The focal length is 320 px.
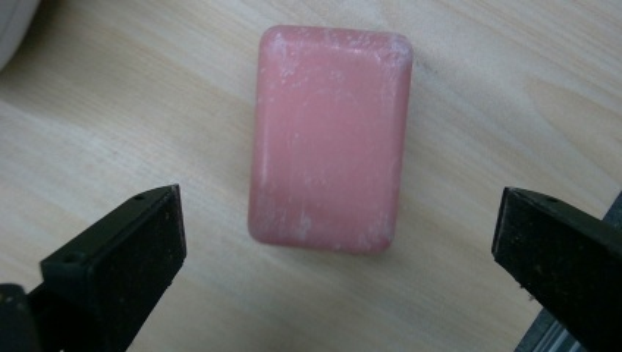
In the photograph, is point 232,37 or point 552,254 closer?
point 552,254

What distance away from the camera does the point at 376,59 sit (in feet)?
0.34

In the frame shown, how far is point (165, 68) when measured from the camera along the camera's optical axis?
138 mm

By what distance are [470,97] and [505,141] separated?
0.080 feet

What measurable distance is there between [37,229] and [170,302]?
70mm

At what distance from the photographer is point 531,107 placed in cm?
13.4

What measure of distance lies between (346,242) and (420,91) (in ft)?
0.24

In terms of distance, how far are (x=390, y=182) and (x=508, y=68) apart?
0.257ft

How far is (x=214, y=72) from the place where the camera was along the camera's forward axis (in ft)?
0.45

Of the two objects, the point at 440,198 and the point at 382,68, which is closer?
the point at 382,68

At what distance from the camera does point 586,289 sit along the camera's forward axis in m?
0.06

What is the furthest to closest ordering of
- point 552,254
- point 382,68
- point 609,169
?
point 609,169
point 382,68
point 552,254

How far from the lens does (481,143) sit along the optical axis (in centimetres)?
13.6

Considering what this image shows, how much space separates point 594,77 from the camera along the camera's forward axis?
0.434 feet

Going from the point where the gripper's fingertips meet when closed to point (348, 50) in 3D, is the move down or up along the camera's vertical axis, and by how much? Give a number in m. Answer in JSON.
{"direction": "up", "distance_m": 0.048}

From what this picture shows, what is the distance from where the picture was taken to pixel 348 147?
0.11 m

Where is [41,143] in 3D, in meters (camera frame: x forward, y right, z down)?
(0.143, -0.121, -0.015)

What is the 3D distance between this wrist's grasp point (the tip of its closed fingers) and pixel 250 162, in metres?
0.05

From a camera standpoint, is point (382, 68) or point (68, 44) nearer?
point (382, 68)

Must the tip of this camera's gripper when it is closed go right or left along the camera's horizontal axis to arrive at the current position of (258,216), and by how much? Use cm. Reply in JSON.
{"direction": "left", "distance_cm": 2.7}

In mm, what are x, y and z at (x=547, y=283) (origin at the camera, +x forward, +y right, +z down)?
(73, 55, 25)

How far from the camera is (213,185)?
14.2 cm

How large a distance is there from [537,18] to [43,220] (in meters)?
0.23

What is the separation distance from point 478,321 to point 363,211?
3.39 inches

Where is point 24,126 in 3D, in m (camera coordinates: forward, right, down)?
(0.142, -0.129, -0.022)

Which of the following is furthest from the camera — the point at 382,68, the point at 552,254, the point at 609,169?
the point at 609,169

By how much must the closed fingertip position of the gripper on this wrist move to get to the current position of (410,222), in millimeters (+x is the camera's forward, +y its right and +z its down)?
(28, 35, 14)
